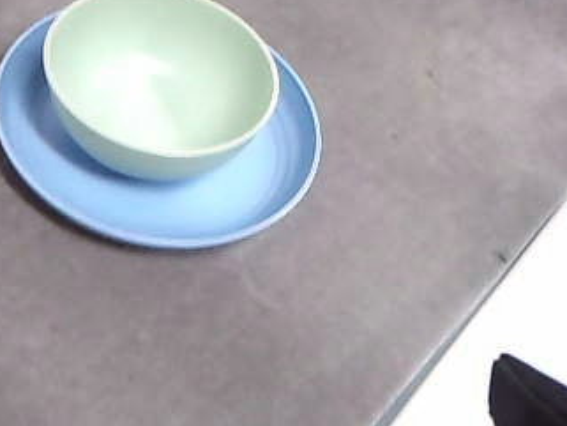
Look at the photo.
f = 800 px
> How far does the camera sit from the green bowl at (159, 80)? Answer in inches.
20.0 inches.
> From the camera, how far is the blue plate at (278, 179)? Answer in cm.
48.7 centimetres.
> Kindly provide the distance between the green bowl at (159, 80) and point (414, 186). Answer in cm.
18.1 centimetres.
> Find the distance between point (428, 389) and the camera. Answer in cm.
45.0 centimetres.
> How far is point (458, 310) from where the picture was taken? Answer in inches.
19.1 inches.
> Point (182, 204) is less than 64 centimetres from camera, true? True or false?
True.
